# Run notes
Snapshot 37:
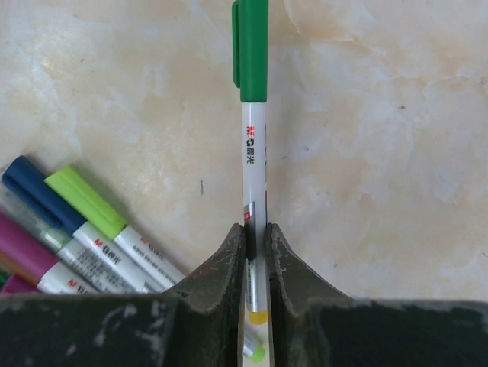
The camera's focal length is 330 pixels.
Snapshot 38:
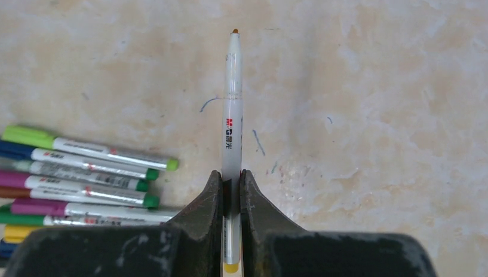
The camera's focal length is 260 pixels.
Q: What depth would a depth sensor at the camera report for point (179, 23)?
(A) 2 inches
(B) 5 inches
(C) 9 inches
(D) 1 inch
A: (C)
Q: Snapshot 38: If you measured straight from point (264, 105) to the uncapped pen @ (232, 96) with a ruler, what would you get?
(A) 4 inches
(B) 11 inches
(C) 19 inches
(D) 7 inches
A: (A)
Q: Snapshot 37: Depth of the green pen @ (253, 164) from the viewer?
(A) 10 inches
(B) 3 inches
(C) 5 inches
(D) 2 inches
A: (C)
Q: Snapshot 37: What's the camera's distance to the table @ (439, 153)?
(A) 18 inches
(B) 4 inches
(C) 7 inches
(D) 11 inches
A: (C)
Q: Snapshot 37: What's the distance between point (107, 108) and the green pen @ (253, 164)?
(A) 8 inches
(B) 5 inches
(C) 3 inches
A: (C)
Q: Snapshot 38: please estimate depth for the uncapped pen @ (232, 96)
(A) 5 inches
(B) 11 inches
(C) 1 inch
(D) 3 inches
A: (A)
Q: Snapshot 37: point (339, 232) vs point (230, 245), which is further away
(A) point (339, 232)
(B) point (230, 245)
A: (A)
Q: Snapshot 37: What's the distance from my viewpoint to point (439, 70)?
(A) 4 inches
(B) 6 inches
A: (B)
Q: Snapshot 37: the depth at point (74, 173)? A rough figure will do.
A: 6 inches
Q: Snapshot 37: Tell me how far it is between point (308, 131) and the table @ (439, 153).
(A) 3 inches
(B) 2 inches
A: (A)
